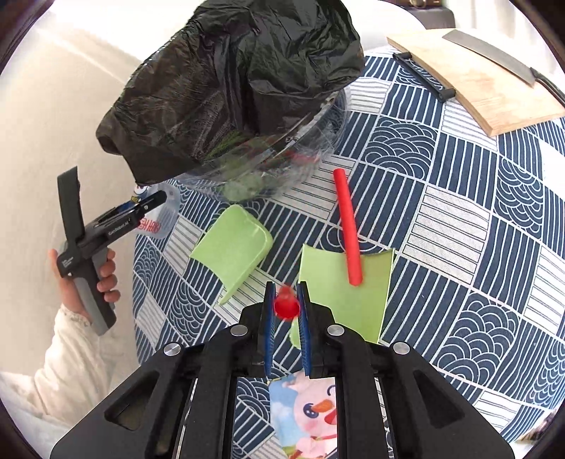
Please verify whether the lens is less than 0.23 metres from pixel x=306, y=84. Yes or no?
Yes.

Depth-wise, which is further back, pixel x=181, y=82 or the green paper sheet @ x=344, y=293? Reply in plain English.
From the camera's viewpoint, the farther of pixel x=181, y=82 and the green paper sheet @ x=344, y=293 is the green paper sheet @ x=344, y=293.

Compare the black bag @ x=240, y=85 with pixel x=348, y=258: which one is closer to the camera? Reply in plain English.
Looking at the black bag @ x=240, y=85 and pixel x=348, y=258, what sits nearer the lens is the black bag @ x=240, y=85.

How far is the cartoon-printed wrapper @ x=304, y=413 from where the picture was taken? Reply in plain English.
The cartoon-printed wrapper @ x=304, y=413 sits 0.133 metres from the camera.

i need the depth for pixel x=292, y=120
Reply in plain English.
The picture puts pixel x=292, y=120 at a depth of 0.108 metres.

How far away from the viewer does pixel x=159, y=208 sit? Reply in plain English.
The depth at pixel x=159, y=208 is 0.337 metres.

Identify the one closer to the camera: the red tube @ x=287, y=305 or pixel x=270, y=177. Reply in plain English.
Of the red tube @ x=287, y=305 and pixel x=270, y=177, nearest the camera position is the red tube @ x=287, y=305.

